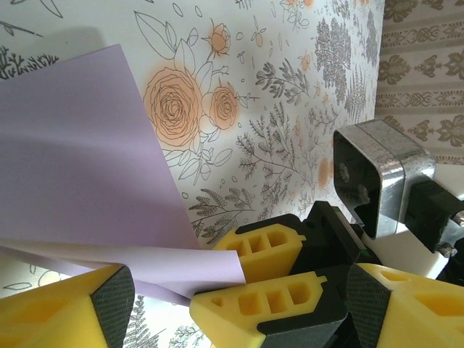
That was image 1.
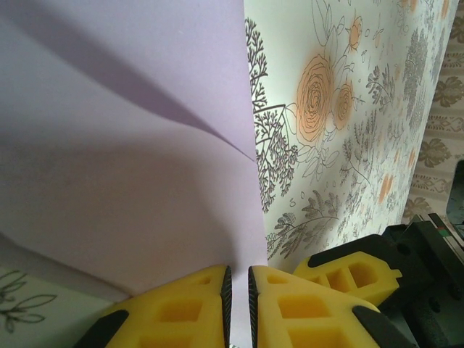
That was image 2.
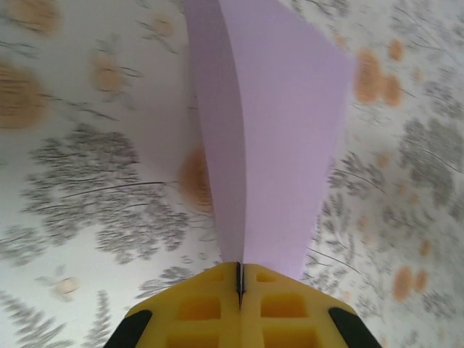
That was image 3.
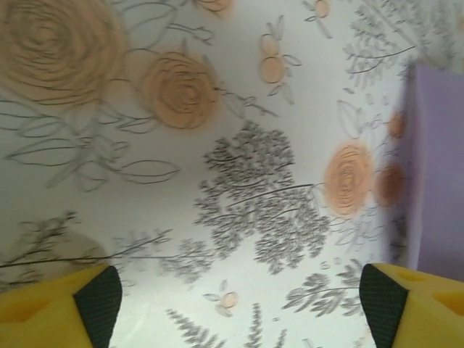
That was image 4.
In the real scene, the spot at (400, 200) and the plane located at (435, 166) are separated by 0.033 metres, point to point.
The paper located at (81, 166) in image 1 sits 0.105 metres from the camera.
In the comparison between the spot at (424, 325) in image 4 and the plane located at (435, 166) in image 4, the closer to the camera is the spot at (424, 325) in image 4.
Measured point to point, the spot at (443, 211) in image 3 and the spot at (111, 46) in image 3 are 0.394 metres apart.
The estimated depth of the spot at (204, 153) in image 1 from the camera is 0.165 metres.
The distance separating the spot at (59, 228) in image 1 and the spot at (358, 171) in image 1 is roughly 0.122 metres.
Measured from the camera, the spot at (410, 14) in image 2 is 0.248 metres away.
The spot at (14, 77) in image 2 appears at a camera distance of 0.044 metres.
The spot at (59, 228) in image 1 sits 0.100 metres from the camera.
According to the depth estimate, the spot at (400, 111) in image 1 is 0.657 metres from the camera.
